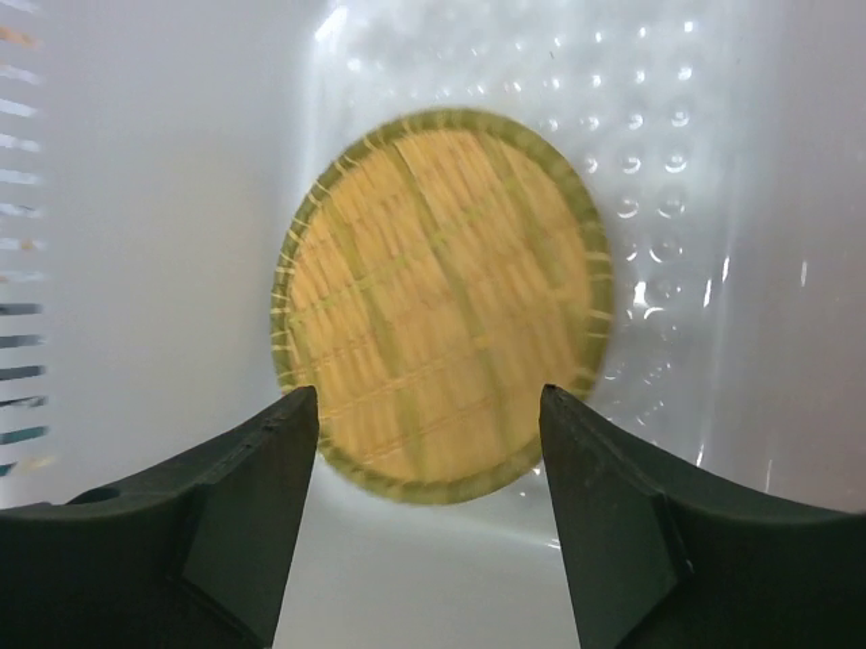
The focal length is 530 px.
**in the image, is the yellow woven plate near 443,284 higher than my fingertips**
Yes.

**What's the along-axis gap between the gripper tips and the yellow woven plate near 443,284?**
About 98 millimeters.

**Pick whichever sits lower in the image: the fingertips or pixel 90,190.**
The fingertips.

